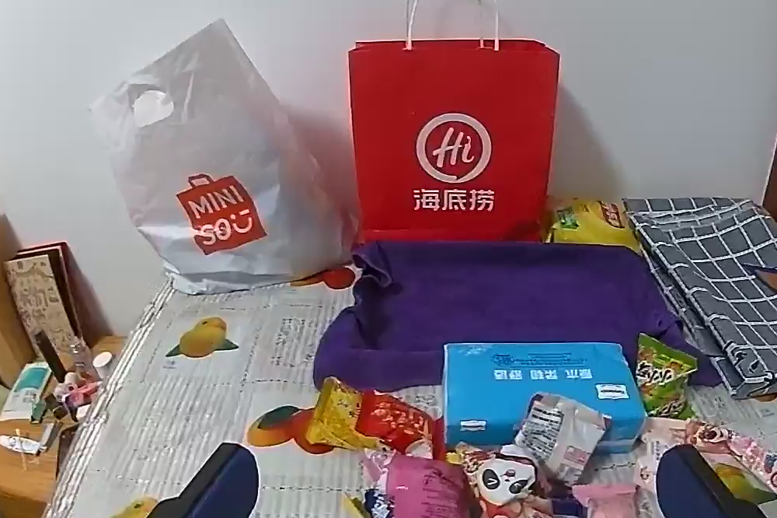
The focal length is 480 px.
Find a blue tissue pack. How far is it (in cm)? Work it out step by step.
Location: (493, 397)
Endpoints: (444, 397), (639, 397)
Apparent size = 639 - 444 = 195 px
Real size ≈ 15.2 cm
Depth = focal length · real size / apparent size = 480 · 15.2 / 195 = 37.4 cm
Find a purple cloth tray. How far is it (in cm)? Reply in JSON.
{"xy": [504, 301], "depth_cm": 54.2}
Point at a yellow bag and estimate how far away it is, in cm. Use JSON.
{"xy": [586, 223], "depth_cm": 61.7}
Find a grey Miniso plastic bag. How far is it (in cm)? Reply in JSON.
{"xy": [210, 184], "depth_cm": 46.1}
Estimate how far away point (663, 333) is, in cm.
46.3
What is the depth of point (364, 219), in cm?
57.0
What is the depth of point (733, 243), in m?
0.595
